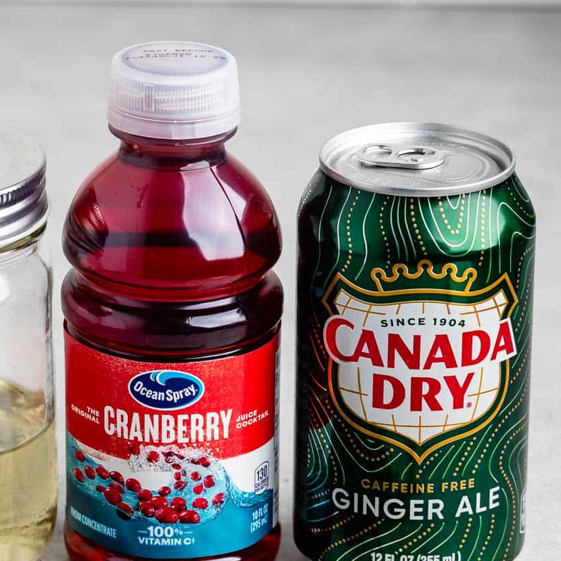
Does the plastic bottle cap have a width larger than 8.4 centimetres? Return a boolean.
False
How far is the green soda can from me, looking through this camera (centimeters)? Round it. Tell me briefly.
Around 67 centimetres.
